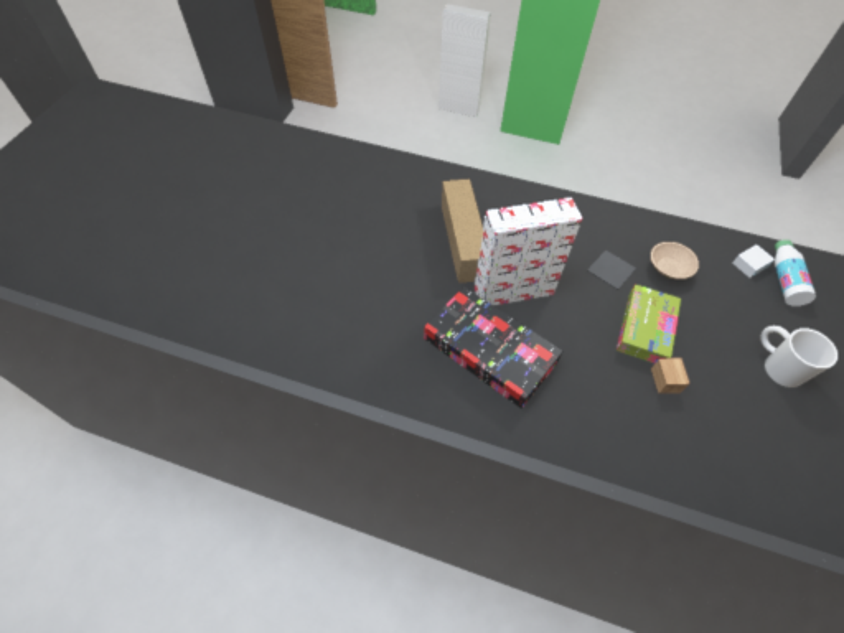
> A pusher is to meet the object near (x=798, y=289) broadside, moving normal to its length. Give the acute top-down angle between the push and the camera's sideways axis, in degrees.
around 6°
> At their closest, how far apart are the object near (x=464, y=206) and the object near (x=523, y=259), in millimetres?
around 13 millimeters
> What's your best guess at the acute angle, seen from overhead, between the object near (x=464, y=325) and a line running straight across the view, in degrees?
around 40°
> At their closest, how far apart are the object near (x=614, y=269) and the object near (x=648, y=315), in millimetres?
around 22 millimeters
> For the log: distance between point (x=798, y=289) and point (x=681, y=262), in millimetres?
around 203 millimeters
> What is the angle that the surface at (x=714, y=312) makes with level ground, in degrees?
around 0°
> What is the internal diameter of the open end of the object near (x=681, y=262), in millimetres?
around 83 millimeters
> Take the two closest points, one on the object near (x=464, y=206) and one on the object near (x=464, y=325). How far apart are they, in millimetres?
around 39 millimeters
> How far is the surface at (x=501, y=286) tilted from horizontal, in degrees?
around 90°
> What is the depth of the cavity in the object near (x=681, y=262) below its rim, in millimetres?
around 24 millimeters
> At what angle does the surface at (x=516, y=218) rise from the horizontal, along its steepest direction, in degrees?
around 0°
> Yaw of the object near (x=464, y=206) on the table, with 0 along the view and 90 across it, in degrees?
around 9°
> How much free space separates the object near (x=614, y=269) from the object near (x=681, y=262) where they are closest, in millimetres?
around 32 millimeters
